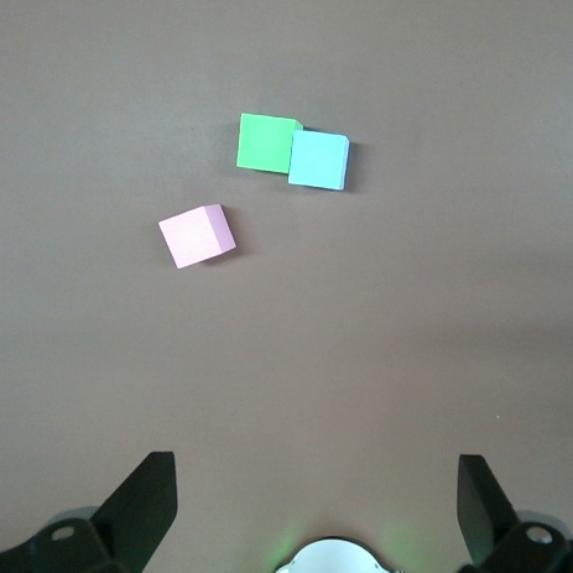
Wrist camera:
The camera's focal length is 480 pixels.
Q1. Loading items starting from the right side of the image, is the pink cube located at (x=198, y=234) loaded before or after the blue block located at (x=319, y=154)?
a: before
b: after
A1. b

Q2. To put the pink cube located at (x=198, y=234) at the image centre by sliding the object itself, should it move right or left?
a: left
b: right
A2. b

